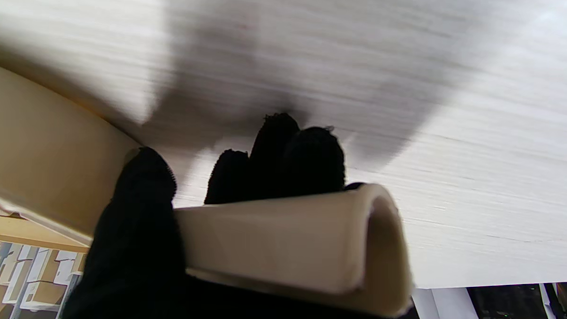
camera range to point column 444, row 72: 3.2 inches.
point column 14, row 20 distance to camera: 2.9 inches.
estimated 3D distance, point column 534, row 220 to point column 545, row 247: 3.4 inches.
